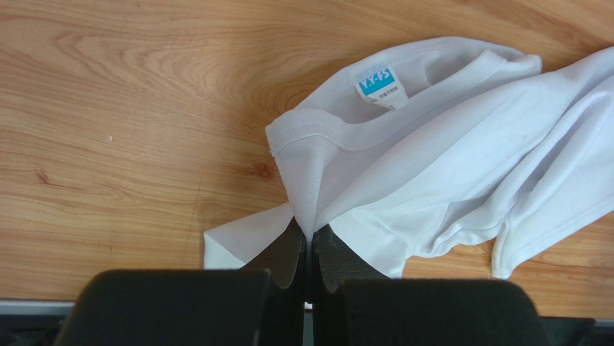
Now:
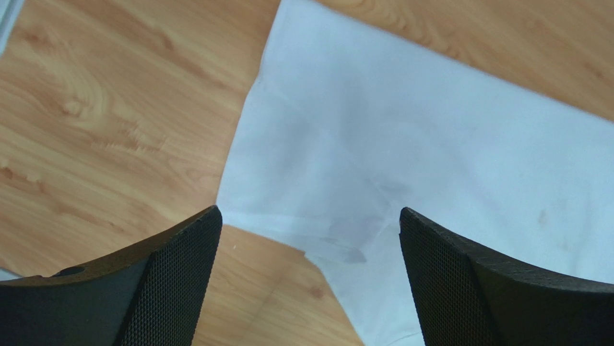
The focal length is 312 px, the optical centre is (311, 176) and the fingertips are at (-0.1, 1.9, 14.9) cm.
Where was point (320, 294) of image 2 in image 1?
[270, 172]
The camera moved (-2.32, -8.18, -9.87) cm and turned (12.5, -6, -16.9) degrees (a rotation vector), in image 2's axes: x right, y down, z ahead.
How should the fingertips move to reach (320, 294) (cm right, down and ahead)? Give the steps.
Match in image 1: (270, 172)
Lens distortion: small
With the camera's turn undone = (270, 172) rotated by (-12.5, 6, 16.9) degrees = (295, 233)
Shift in y = 233 − 294 = -61 px
Pixels from centre = 233 − 176 = 57 px
Depth = (focal length × move down − pixels from centre × move ahead) / shift = (312 × (-8.18) − 57 × (-9.87)) / (-61) = (-2552.16 − (-562.59)) / (-61) = -1989.57 / (-61) = 32.6 cm
Right of the camera = (x − centre x) × depth / focal length = (320 − 311) × 32.6 / 312 = 0.9 cm
Down from the camera = (y − centre y) × depth / focal length = (294 − 176) × 32.6 / 312 = 12.3 cm
Offset = (right, down, depth) − fingertips = (0.9, 12.3, 32.6) − (-0.1, 1.9, 14.9) = (1.0, 10.4, 17.7) cm
Between the fingers? no
